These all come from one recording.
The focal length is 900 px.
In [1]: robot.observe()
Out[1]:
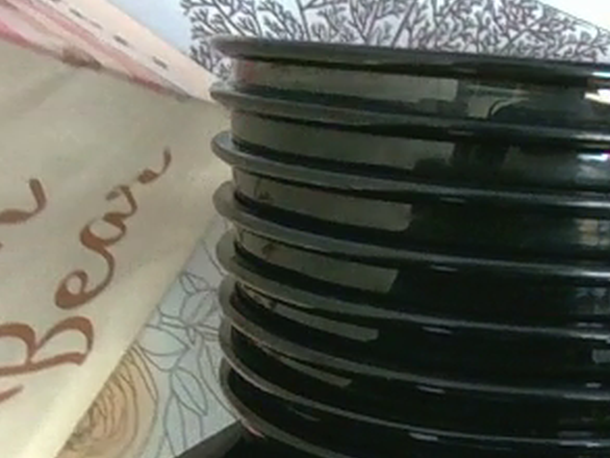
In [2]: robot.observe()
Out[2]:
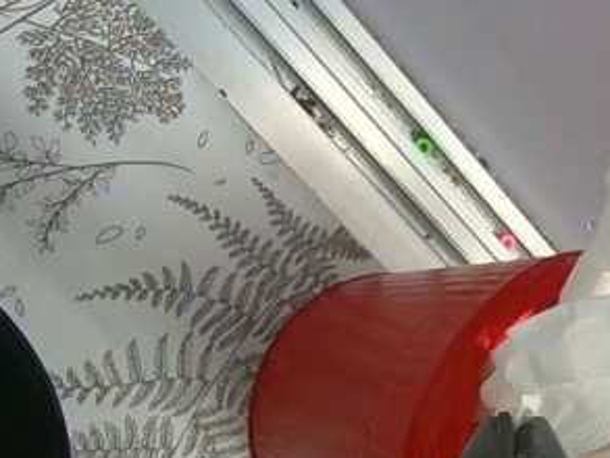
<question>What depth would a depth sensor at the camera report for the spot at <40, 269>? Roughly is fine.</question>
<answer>Roughly 301 mm.</answer>
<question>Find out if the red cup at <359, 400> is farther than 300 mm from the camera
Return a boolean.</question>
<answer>false</answer>
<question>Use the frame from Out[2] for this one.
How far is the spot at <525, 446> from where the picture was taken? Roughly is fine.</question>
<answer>122 mm or so.</answer>
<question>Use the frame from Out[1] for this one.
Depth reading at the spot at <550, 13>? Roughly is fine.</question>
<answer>That's 178 mm.</answer>
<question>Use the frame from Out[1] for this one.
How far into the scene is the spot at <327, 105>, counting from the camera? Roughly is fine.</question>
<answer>About 96 mm from the camera.</answer>
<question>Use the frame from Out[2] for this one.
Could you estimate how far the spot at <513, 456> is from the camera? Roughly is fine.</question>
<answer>118 mm.</answer>
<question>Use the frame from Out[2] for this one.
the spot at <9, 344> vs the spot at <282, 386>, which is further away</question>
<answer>the spot at <282, 386></answer>
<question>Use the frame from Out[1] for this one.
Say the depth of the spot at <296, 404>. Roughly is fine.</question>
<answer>Looks like 104 mm.</answer>
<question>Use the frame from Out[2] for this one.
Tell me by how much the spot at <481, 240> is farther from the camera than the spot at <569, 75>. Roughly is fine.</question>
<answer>Roughly 59 mm farther from the camera.</answer>
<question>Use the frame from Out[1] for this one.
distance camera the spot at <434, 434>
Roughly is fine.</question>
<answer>It's roughly 93 mm from the lens.</answer>
